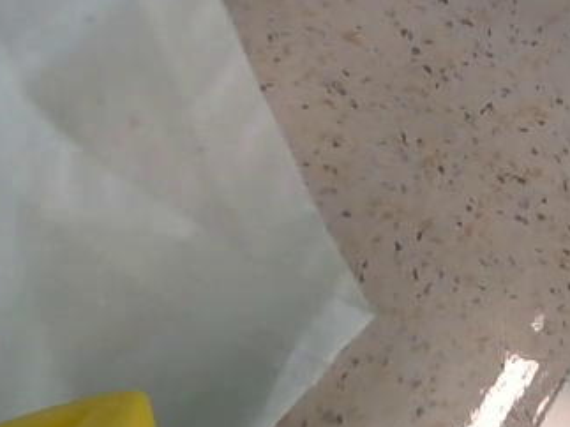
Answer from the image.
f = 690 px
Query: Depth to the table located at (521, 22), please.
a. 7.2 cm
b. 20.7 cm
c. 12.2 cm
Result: b.
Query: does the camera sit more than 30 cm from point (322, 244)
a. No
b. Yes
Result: a.
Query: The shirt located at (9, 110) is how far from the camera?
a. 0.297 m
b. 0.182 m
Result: b.
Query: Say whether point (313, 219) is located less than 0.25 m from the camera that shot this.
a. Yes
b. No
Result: a.
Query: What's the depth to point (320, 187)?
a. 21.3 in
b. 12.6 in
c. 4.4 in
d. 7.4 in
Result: d.
